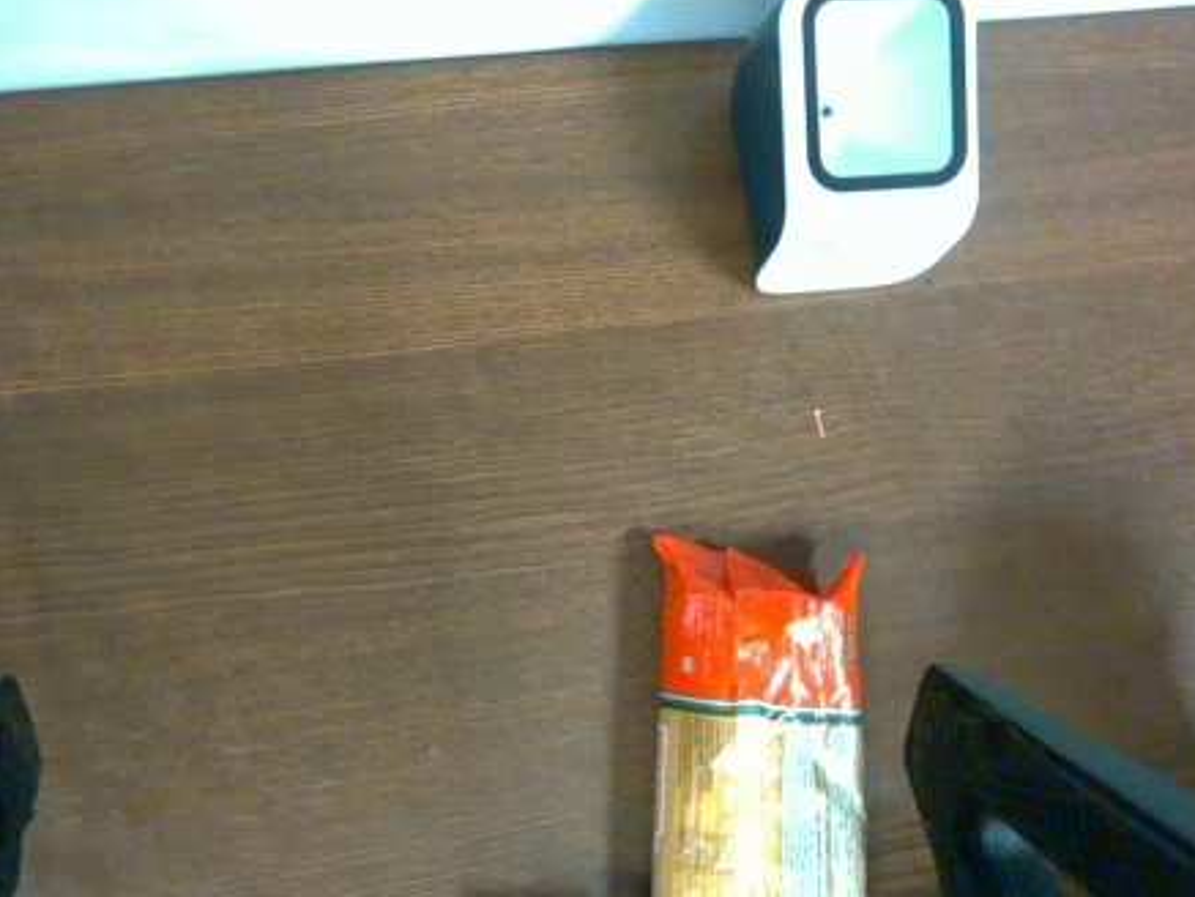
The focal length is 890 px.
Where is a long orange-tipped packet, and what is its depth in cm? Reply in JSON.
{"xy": [758, 829], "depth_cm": 34.5}
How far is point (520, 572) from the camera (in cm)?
39.3
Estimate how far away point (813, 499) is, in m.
0.41
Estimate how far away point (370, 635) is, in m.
0.38
